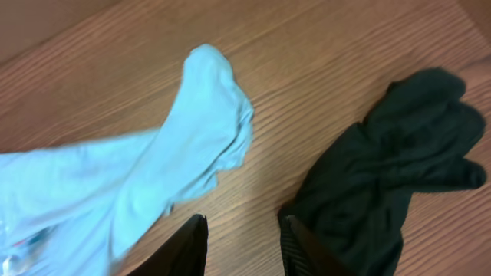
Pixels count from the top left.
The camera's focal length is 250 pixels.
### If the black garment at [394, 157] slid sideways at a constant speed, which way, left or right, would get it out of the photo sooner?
right

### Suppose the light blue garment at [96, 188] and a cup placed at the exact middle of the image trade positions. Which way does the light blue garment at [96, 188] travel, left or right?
right

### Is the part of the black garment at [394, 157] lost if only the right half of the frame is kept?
no

